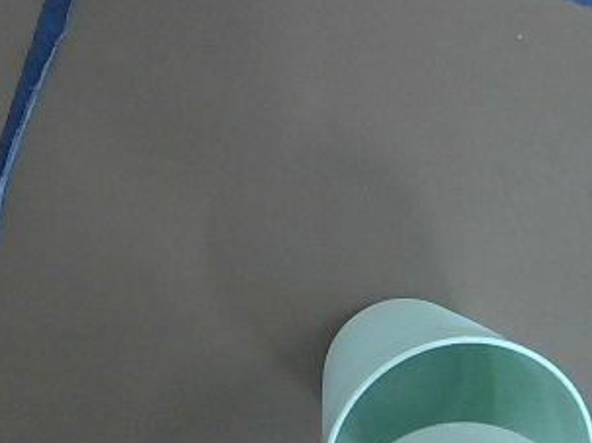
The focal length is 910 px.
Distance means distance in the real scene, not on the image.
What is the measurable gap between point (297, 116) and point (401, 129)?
37 mm

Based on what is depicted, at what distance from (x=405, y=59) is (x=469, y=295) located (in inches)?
3.44

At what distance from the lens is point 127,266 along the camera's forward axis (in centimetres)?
31.6

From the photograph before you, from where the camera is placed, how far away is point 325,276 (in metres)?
0.322

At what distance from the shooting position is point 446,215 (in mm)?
322

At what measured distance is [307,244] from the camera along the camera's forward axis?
0.320m

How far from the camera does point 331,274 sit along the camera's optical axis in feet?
1.056

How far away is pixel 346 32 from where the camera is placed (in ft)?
1.014

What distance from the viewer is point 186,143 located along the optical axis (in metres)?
0.311

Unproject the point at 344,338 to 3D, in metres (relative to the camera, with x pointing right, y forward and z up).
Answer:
(0.017, 0.315, -0.040)

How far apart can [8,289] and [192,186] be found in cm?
7.3

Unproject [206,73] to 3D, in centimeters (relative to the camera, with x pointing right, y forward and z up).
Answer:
(-3.1, 30.7, 5.1)

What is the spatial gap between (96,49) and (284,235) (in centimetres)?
9.0

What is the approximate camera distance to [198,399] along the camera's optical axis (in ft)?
1.065

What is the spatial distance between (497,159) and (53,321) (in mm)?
166

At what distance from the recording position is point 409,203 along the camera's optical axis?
0.320 metres

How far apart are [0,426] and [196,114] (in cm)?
13.0

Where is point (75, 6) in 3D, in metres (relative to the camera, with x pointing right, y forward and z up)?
(-0.074, 0.300, 0.072)
